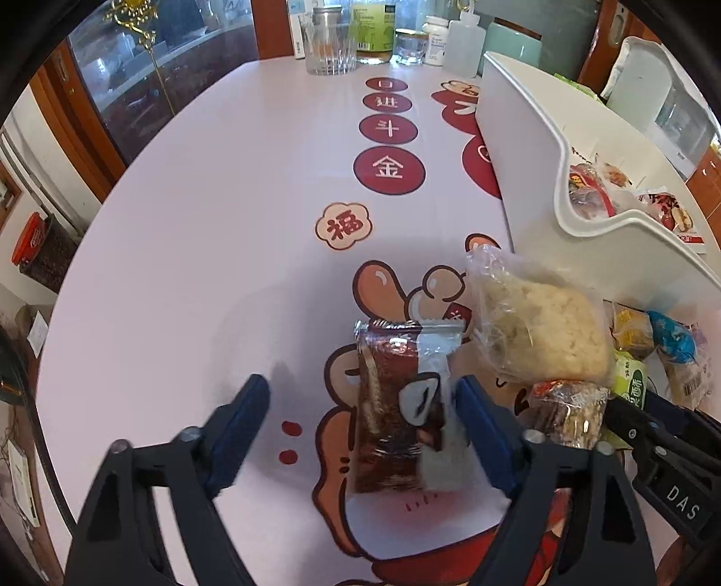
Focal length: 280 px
how far is the spot at [309, 469] from the spot at [227, 269] in real life
A. 12.2 centimeters
B. 21.5 centimeters
C. 6.9 centimeters

A

Which lies at a shorter distance from the camera: the spot at [277, 508] or the spot at [539, 245]?
A. the spot at [539, 245]
B. the spot at [277, 508]

B

Depth to the spot at [376, 369], please.
A. 2.8 centimeters
B. 5.8 centimeters
C. 11.8 centimeters
D. 24.3 centimeters

C

